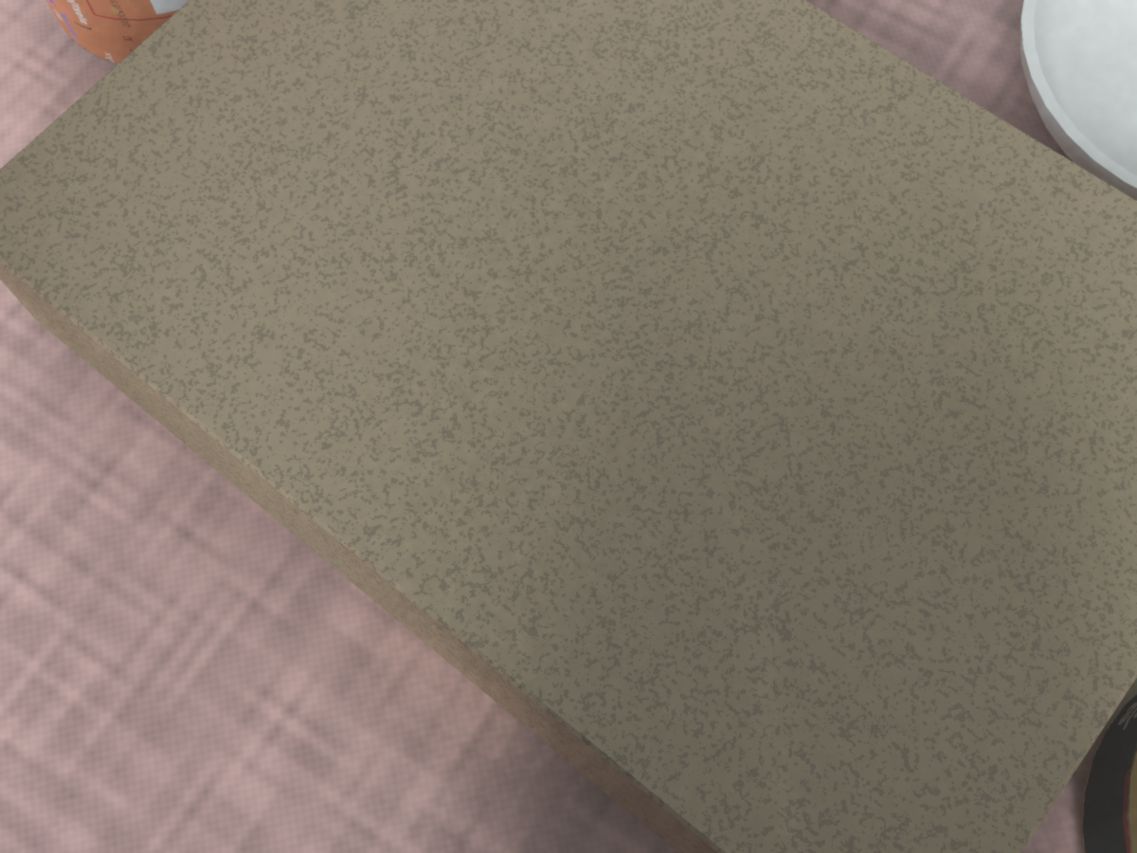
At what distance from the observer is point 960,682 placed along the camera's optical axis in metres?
0.244

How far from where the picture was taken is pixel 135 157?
291 millimetres

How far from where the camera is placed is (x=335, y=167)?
0.949 ft

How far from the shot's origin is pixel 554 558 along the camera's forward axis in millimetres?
255

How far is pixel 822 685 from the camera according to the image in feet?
0.802

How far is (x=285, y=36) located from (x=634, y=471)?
0.133 metres

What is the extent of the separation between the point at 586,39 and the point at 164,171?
0.325 feet

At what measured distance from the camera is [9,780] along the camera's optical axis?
29.3 centimetres

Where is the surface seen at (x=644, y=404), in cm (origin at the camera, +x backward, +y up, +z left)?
(-26.6, 0.5, -1.5)

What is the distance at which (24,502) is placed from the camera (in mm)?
317

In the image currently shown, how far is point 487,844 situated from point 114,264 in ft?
0.488

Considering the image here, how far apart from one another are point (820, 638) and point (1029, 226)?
0.102 metres

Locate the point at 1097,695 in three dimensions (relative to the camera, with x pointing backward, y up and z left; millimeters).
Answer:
(-243, -50, -98)

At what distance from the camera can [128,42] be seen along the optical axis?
34.8cm

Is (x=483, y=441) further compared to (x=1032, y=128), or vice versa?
(x=1032, y=128)

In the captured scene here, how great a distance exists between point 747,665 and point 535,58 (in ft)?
0.475

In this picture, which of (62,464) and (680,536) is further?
(62,464)

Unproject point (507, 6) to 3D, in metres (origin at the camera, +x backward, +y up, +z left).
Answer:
(-0.305, 0.097, 0.014)

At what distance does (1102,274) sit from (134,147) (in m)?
0.211

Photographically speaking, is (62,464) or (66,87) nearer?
(62,464)

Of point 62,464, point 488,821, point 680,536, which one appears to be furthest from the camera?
point 62,464

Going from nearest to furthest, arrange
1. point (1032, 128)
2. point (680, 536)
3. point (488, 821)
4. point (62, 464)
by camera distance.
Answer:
point (680, 536)
point (488, 821)
point (62, 464)
point (1032, 128)

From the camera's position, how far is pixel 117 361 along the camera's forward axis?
0.277 meters
